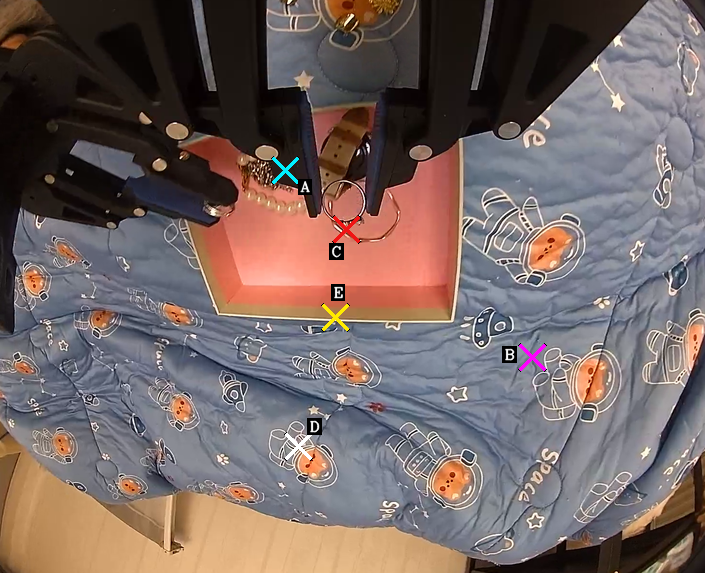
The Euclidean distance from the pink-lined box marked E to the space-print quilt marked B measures 223 millimetres.
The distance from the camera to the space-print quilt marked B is 273 millimetres.
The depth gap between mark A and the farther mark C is 143 millimetres.
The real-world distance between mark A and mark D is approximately 373 millimetres.
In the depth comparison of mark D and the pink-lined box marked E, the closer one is the pink-lined box marked E.
